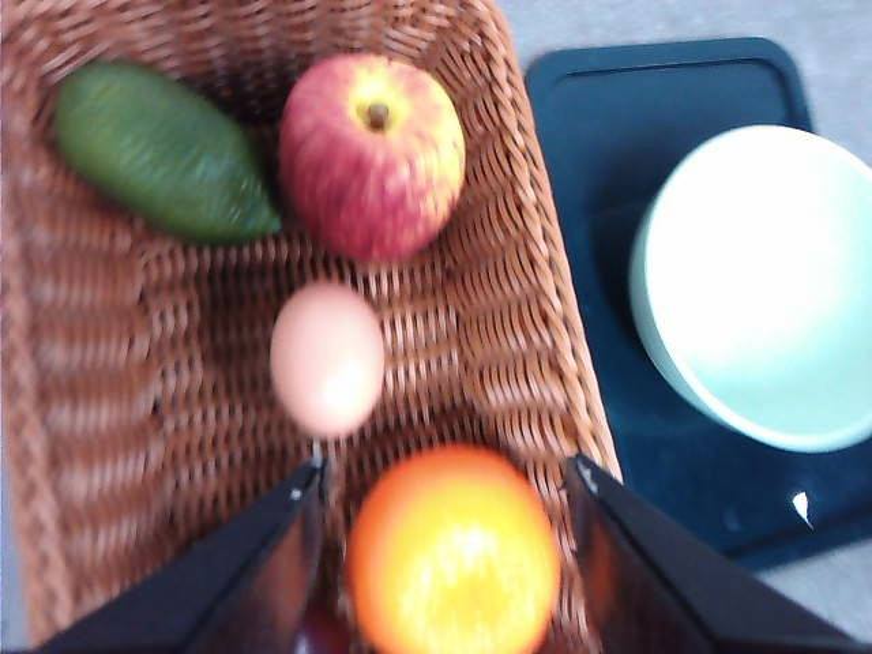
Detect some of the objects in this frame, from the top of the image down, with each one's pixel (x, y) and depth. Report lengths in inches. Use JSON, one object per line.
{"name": "dark blue tray", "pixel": [613, 123], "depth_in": 12.7}
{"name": "green cucumber", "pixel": [156, 146], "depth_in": 8.4}
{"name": "red apple", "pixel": [372, 147], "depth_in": 8.3}
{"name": "white bowl", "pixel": [751, 271], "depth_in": 12.7}
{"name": "pink egg", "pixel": [327, 353], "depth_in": 9.1}
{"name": "brown wicker basket", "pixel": [141, 412], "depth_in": 9.5}
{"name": "orange fruit", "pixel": [453, 551], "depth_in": 8.2}

